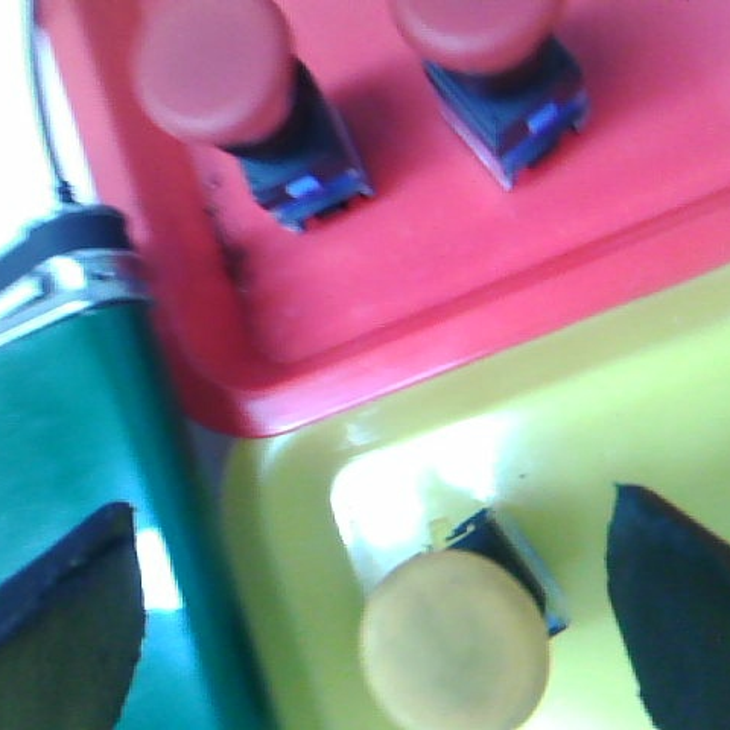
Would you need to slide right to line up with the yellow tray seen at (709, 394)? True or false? true
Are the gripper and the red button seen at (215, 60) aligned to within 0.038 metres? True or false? false
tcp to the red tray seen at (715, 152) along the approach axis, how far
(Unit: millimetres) Still 128 millimetres.
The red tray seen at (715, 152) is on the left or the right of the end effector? Easy: right.
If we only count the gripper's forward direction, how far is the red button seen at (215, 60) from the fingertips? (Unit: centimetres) About 8.4 centimetres, forward only.
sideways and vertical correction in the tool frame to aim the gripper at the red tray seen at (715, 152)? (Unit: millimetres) Move 97 millimetres right and 47 millimetres up.
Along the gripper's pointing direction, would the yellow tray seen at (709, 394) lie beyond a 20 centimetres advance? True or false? false
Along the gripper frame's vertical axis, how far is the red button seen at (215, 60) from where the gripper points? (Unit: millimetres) It's 72 millimetres up.
